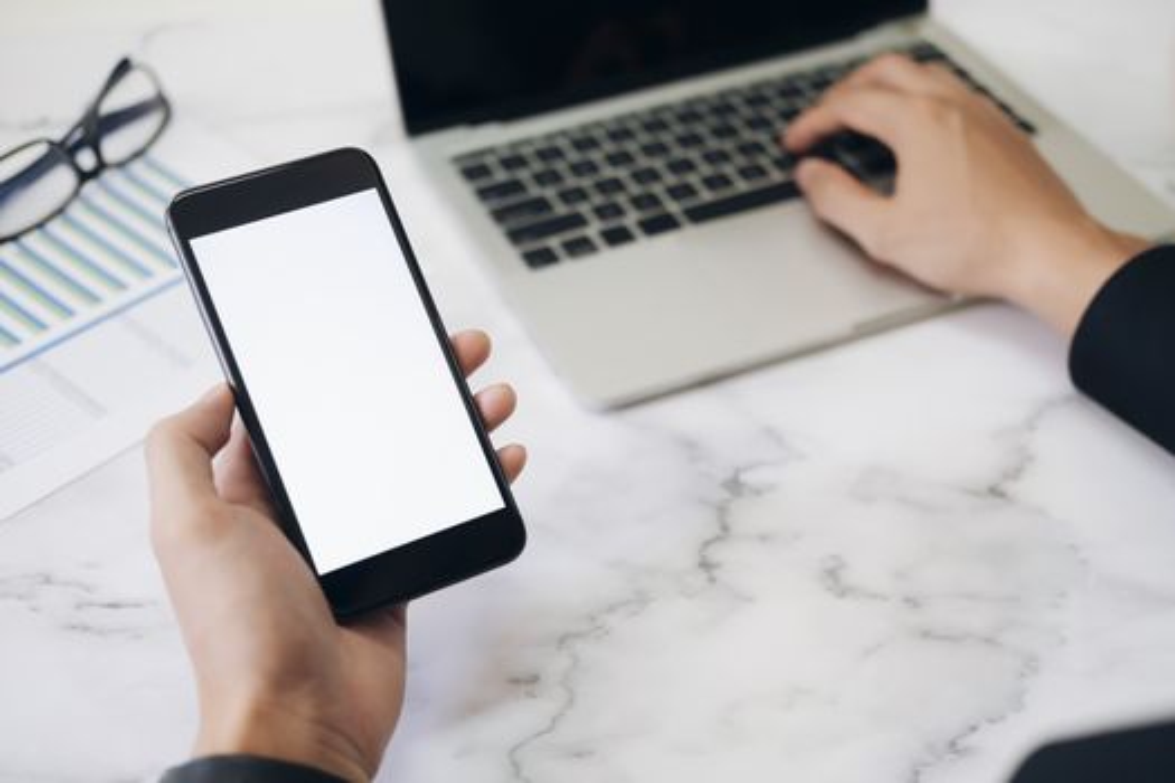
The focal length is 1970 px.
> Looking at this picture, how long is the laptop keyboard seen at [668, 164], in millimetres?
250 millimetres
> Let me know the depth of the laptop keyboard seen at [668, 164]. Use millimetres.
967 millimetres
